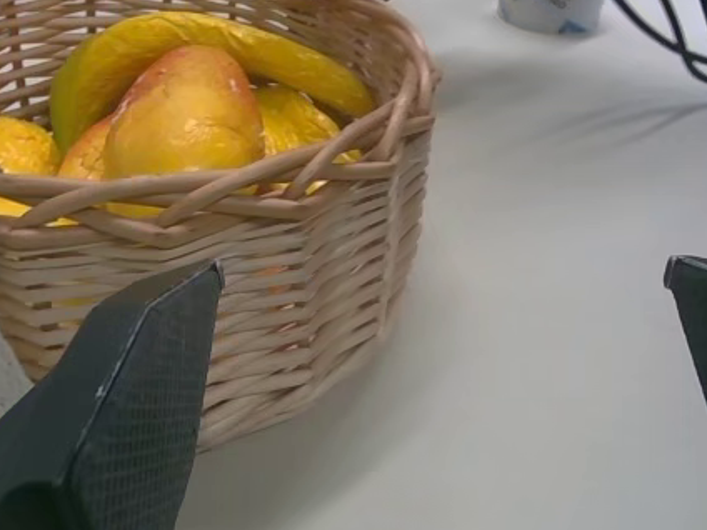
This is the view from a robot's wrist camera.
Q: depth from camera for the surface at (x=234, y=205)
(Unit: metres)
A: roughly 0.15 metres
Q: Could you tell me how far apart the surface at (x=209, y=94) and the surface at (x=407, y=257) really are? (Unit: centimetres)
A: roughly 9 centimetres
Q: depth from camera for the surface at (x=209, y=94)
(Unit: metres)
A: roughly 0.22 metres
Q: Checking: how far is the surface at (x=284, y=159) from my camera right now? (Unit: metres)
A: roughly 0.15 metres
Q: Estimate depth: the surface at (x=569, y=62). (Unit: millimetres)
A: roughly 489 millimetres
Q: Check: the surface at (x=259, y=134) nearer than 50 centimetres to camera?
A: yes
